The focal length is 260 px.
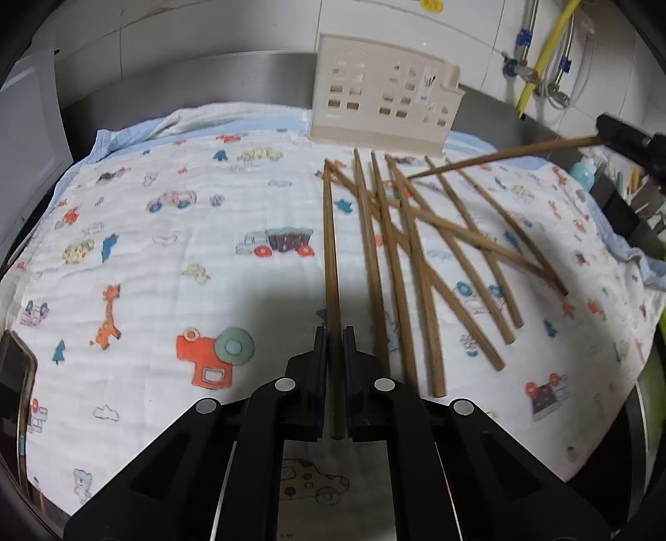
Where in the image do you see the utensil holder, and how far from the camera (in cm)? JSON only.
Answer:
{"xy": [383, 96], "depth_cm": 24.9}

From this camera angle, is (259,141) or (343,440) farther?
(259,141)

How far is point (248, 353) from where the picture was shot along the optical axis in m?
0.12

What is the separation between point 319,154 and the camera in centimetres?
27.1

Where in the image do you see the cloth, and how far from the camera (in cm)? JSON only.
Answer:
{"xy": [167, 250], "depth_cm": 15.7}

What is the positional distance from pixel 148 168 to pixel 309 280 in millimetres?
251

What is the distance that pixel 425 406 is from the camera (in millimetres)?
68

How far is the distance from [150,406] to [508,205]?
401 millimetres

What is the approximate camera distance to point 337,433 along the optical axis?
0.10 meters

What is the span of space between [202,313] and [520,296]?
0.24 m

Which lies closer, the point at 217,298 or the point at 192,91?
the point at 217,298

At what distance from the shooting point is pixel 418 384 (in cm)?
12.4

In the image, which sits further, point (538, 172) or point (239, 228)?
point (538, 172)

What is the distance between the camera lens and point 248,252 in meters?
0.17

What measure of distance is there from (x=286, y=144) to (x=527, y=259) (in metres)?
0.30

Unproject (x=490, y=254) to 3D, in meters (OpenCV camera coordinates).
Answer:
(0.138, -0.013, 0.199)

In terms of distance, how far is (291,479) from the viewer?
0.09 meters

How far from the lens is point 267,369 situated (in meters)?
0.12

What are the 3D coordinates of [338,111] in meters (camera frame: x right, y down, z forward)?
(0.003, -0.189, 0.266)
